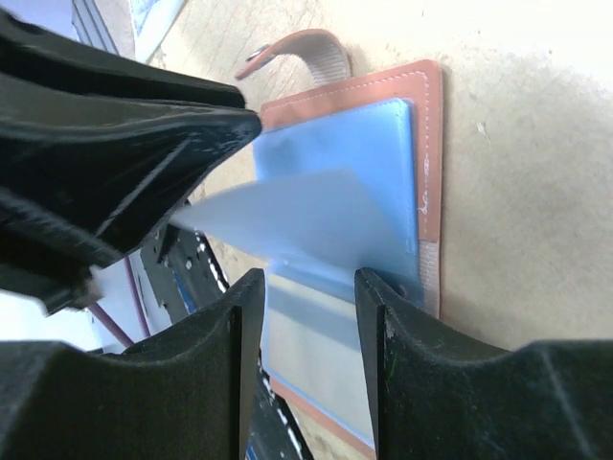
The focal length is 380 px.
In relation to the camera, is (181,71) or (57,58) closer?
(57,58)

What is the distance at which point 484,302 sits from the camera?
0.119 m

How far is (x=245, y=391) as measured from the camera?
10.1 centimetres

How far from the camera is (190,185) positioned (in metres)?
0.156

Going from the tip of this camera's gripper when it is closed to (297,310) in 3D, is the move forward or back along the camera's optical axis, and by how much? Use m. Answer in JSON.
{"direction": "forward", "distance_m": 0.034}

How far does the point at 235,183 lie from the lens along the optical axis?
234 mm

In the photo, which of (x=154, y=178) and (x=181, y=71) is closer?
(x=154, y=178)

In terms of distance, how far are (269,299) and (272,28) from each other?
13.6 centimetres

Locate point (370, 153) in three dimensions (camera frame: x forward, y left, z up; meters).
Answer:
(0.138, -0.021, 0.030)

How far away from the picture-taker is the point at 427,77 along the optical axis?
12.0 centimetres

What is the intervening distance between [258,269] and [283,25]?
117mm

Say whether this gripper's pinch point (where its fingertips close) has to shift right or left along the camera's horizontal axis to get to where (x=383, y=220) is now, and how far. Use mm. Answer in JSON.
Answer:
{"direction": "right", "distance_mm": 27}

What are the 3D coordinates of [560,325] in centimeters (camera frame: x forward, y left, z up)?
(10.3, -6.9, -2.5)

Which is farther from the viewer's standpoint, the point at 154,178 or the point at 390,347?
the point at 154,178

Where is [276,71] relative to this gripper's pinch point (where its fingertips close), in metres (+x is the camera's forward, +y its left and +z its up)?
(0.035, 0.017, 0.097)

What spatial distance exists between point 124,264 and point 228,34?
0.326m

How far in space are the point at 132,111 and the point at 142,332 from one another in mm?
346

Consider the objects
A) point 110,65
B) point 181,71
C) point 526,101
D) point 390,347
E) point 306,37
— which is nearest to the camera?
point 390,347

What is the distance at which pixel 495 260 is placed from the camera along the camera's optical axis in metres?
0.114

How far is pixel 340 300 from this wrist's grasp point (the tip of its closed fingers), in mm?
21

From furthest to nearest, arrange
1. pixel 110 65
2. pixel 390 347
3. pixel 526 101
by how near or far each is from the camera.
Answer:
pixel 110 65
pixel 526 101
pixel 390 347

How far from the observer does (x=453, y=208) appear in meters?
0.123

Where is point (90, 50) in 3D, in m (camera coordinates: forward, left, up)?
(0.122, 0.073, 0.061)

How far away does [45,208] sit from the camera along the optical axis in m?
0.108

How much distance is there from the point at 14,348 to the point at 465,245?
0.117 metres

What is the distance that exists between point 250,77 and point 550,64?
14.9 centimetres

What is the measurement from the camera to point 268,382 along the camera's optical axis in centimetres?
22.9
